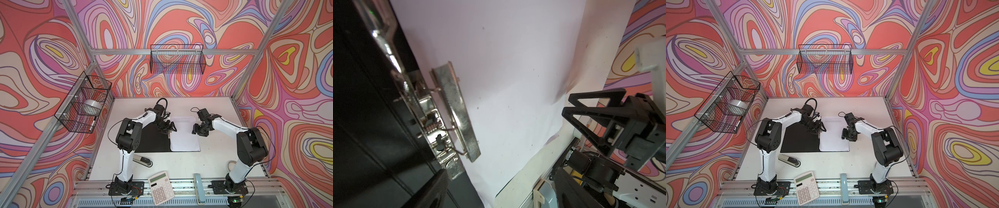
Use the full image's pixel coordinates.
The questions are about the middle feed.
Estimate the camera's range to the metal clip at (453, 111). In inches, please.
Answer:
2.9
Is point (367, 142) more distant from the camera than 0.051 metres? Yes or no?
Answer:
Yes
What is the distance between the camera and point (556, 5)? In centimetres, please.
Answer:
13.1
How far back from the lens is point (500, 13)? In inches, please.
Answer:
3.6
